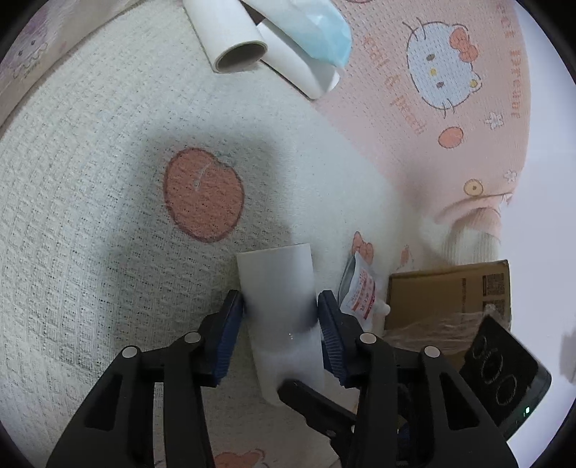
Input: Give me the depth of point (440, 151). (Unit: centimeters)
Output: Approx. 33.8 cm.
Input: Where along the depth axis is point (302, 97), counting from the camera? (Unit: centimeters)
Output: Approx. 19.7 cm.
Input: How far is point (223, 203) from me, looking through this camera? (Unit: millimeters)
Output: Approx. 129 mm.
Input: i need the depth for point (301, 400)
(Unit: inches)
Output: Approx. 4.1 in.
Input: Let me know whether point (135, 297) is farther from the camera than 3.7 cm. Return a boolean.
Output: True
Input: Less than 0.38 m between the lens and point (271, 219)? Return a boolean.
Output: True
